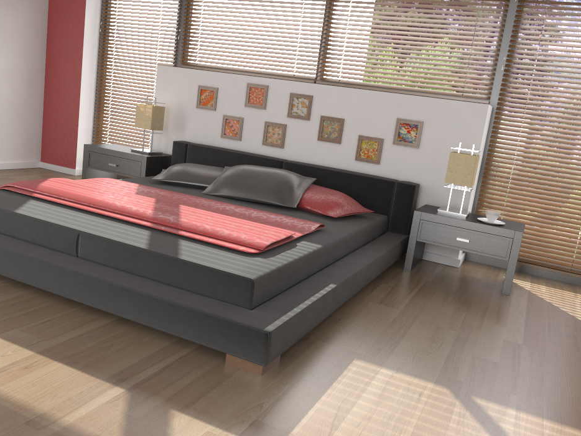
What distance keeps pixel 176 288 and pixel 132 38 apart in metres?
3.85

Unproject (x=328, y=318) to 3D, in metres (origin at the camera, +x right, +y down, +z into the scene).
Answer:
(0.19, 0.50, 2.75)

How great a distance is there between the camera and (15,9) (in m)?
5.26

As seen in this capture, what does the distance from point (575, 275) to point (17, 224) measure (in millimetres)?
3687

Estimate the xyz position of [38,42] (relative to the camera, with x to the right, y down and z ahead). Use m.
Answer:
(-2.54, -1.77, 5.57)

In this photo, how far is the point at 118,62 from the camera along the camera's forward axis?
553 cm

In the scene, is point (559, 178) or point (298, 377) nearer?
point (298, 377)

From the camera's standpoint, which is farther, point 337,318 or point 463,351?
point 337,318

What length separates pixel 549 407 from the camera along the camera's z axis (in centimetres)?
214

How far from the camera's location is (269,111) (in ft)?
15.1

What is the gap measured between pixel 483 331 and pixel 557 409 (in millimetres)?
737

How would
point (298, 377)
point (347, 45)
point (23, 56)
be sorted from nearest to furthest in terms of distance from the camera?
point (298, 377)
point (347, 45)
point (23, 56)

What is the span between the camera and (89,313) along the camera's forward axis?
242 cm

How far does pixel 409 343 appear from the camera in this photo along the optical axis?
2.58 m

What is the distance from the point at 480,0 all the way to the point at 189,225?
9.33 ft

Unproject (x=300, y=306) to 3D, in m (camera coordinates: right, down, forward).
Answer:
(0.04, 0.37, 2.32)

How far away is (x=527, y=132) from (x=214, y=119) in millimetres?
2541

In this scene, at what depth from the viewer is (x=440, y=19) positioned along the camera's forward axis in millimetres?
4264

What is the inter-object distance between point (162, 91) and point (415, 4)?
7.60 feet

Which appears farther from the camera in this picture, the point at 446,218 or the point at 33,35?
the point at 33,35

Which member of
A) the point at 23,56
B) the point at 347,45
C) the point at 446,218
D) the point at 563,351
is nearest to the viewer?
the point at 563,351

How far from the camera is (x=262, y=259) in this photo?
249 cm

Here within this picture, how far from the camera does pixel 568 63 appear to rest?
3.94 m
